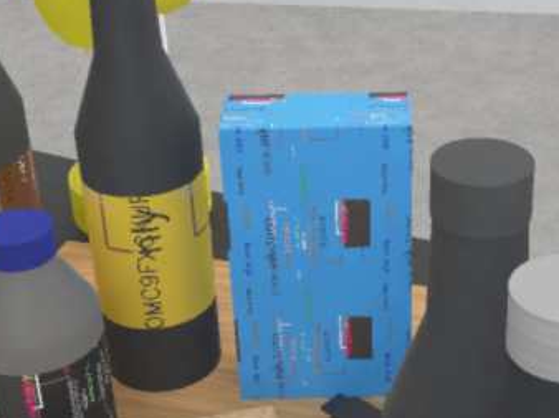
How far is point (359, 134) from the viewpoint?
1.775ft

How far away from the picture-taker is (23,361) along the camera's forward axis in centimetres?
51.1

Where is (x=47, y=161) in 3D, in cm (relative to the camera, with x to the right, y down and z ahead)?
(-16.3, -3.4, 86.7)

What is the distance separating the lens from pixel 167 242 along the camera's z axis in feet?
1.930

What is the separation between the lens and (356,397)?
601mm

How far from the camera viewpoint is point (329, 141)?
54.4 cm

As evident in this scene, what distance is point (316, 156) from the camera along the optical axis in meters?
0.548

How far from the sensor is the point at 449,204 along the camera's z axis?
1.106 ft

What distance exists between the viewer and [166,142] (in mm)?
565

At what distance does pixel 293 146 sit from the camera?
21.49 inches
